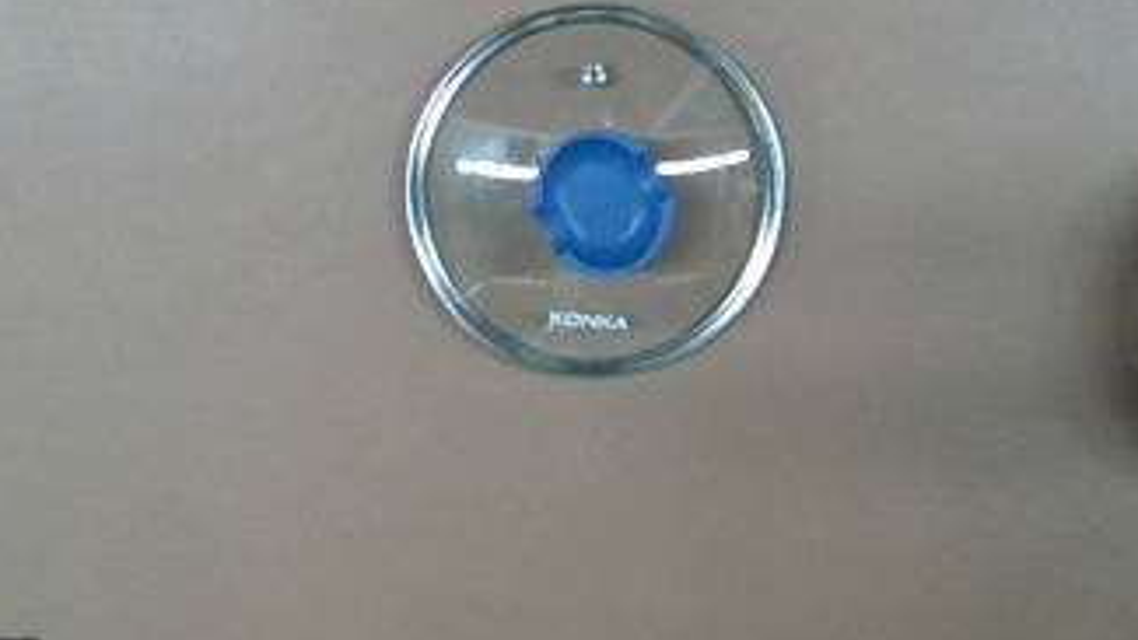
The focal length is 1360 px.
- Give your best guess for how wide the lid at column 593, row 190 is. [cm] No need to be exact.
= 17
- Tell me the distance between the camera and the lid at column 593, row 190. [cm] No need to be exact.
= 57
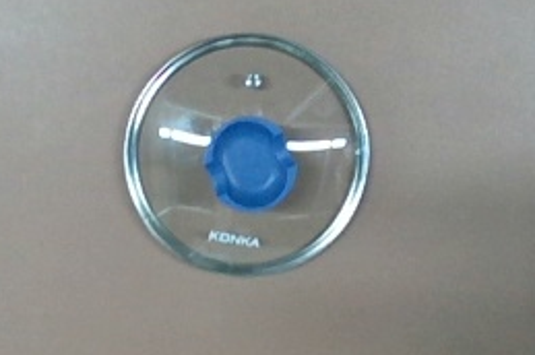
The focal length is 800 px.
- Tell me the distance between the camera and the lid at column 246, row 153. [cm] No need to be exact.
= 52
